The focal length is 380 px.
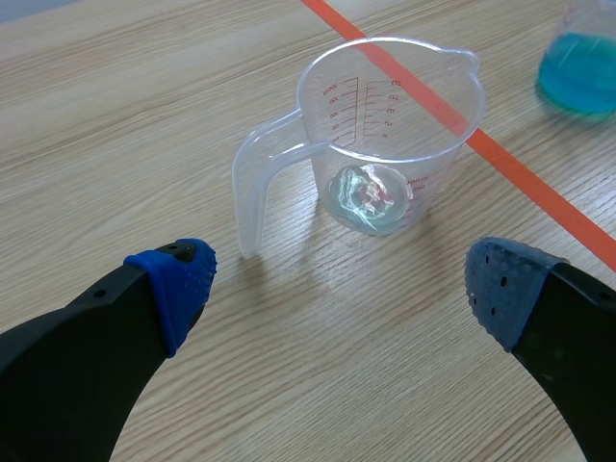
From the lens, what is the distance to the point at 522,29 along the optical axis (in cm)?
36.3

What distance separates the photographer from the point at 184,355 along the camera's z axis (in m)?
0.21

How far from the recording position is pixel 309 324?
0.706ft

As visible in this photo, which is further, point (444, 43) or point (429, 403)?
point (444, 43)

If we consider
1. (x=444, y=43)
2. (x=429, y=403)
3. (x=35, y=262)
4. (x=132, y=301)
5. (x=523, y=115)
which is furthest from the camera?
(x=444, y=43)

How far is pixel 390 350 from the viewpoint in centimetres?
20.6

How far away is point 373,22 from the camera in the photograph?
0.38 metres

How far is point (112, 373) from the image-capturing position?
77mm

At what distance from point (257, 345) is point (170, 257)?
128 millimetres

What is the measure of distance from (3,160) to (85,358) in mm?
308

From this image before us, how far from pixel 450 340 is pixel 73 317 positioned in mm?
190

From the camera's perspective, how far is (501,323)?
0.325 ft

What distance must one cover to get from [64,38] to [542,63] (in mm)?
448

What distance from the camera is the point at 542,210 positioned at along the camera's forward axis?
9.90 inches

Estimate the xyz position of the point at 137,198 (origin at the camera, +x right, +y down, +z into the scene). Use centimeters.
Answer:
(-12.4, -2.8, 26.8)

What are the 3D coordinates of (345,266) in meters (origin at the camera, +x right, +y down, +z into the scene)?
(0.020, 0.017, 0.234)

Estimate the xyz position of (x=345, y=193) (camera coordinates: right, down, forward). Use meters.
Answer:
(0.018, -0.024, 0.205)

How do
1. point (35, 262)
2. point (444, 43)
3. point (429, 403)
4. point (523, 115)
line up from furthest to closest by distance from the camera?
point (444, 43)
point (523, 115)
point (35, 262)
point (429, 403)

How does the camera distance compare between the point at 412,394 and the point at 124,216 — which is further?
the point at 124,216

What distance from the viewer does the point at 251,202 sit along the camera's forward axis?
0.658 feet

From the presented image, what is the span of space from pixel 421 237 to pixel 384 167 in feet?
0.30

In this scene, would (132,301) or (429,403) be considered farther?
(429,403)

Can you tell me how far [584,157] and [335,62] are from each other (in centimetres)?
20.1
